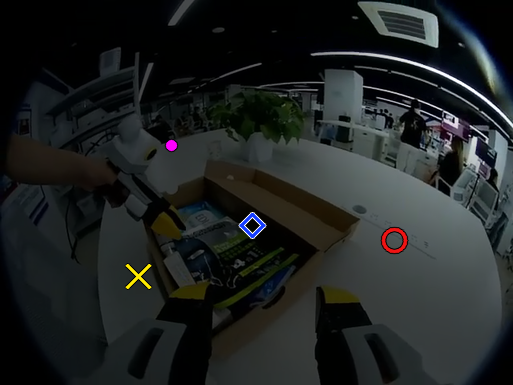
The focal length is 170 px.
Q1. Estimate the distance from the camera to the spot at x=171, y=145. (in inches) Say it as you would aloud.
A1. forty-six inches

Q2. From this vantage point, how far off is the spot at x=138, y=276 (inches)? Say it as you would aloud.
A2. nine inches

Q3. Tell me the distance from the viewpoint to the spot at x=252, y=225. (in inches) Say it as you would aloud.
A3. ten inches

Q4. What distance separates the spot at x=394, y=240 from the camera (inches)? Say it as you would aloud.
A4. eleven inches

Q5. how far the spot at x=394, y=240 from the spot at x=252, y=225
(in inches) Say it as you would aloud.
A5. twelve inches

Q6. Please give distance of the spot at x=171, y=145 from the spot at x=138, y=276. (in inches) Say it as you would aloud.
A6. forty-nine inches

